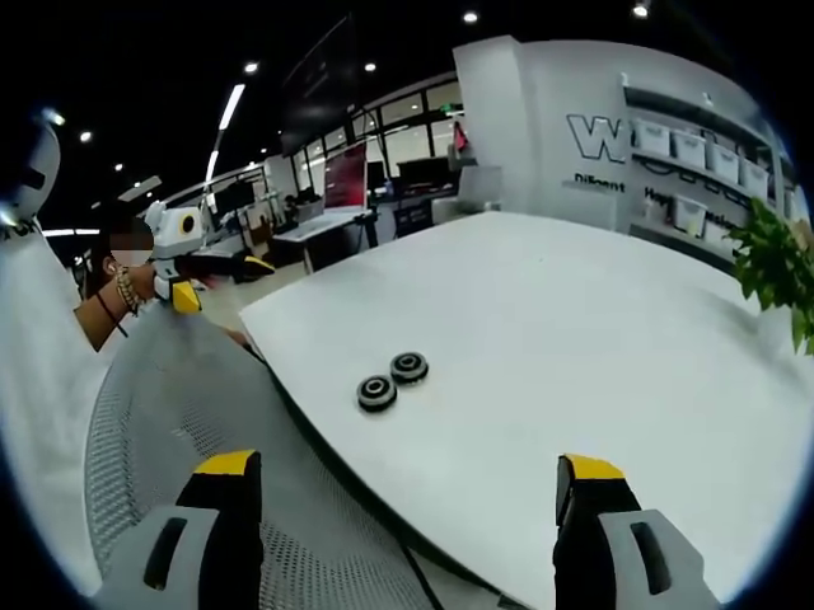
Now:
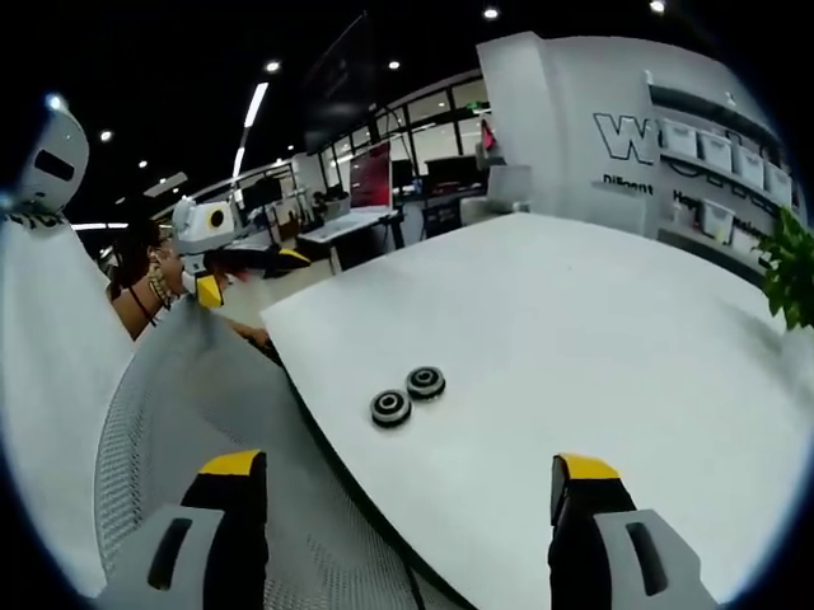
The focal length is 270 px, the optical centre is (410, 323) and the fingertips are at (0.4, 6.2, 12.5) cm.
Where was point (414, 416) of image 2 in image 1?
[400, 399]
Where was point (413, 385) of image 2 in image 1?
[397, 370]
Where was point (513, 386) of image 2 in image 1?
[494, 369]
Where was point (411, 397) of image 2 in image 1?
[395, 381]
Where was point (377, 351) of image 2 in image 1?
[358, 342]
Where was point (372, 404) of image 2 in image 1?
[358, 389]
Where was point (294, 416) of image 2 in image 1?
[279, 408]
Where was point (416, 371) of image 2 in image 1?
[400, 357]
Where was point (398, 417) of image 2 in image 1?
[385, 401]
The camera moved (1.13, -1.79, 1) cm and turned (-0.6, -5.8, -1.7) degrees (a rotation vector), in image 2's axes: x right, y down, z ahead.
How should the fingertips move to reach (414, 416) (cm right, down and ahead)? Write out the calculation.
In image 1: (400, 399)
Lens distortion: small
Without the rotation = (400, 399) rotated by (0.6, 5.8, 1.7) degrees = (425, 396)
Parallax in y = 396 − 416 = -20 px
Pixels from centre = 396 − 323 = 73 px
Depth = (focal length × move down − pixels from centre × move ahead) / parallax = (270 × (-1.79) − 73 × 1) / (-20) = (-483.3 − 73) / (-20) = -556.3 / (-20) = 27.8 cm
Right of the camera ≈ 0.4 cm
Down from the camera ≈ 9.9 cm
From the fingertips = (right, down, depth) − fingertips = (0.4, 9.9, 27.8) − (0.4, 6.2, 12.5) = (0.0, 3.7, 15.3) cm
Would closing now pinch that exact spot? no
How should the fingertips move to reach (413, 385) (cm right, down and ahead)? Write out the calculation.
In image 1: (397, 370)
Lens distortion: small
Without the rotation = (397, 370) rotated by (0.6, 5.8, 1.7) degrees = (423, 367)
Parallax in y = 367 − 385 = -18 px
Pixels from centre = 367 − 323 = 44 px
Depth = (focal length × move down − pixels from centre × move ahead) / parallax = (270 × (-1.79) − 44 × 1) / (-18) = (-483.3 − 44) / (-18) = -527.3 / (-18) = 29.3 cm
Right of the camera = (x − centre x) × depth / focal length = (413 − 410) × 29.3 / 270 = 0.3 cm
Down from the camera = (y − centre y) × depth / focal length = (385 − 323) × 29.3 / 270 = 6.7 cm
From the fingertips = (right, down, depth) − fingertips = (0.3, 6.7, 29.3) − (0.4, 6.2, 12.5) = (-0.1, 0.5, 16.8) cm
Would closing now pinch that exact spot? no
